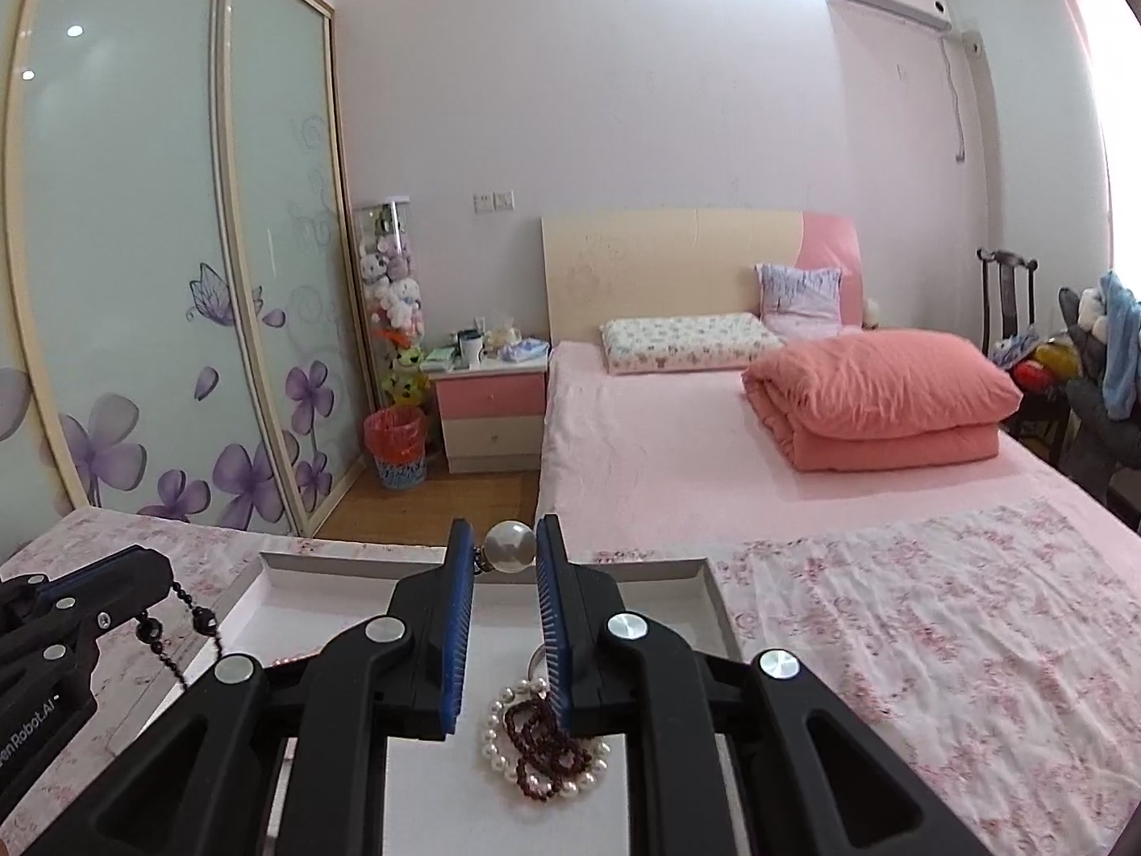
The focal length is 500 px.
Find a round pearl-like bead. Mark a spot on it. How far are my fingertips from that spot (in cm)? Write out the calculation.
Where the fingertips would meet: at (509, 545), depth ≈ 12.9 cm
Round pearl-like bead: at (511, 548), depth ≈ 11.8 cm
Forward = object depth − fingertip depth = 11.8 − 12.9 = -1.1 cm
Right of the fingertips ≈ 0.0 cm
Down from the fingertips ≈ -0.2 cm
Total distance = √(forward² + right² + down²) = √((-1.1)² + 0.0² + (-0.2)²) = 1.1 cm
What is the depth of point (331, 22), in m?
1.768
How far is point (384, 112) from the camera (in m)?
1.940
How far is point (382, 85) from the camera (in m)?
1.895
